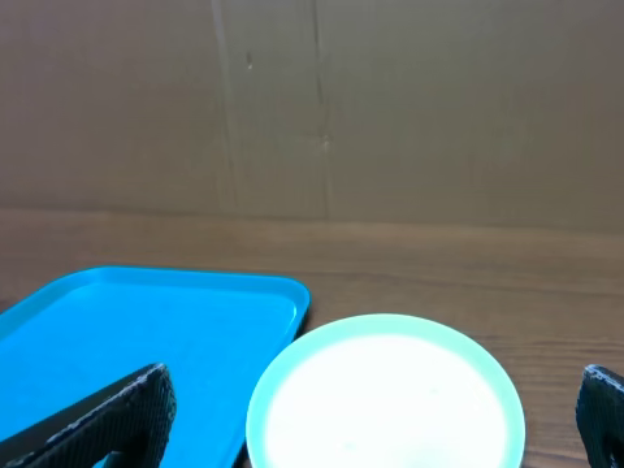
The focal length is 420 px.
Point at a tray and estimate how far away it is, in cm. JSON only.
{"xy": [115, 319], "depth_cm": 42.9}
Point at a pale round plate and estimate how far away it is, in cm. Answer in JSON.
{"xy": [384, 394], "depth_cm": 31.9}
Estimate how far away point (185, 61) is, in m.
0.60
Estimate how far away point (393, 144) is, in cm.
59.9
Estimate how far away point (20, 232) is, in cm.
64.5
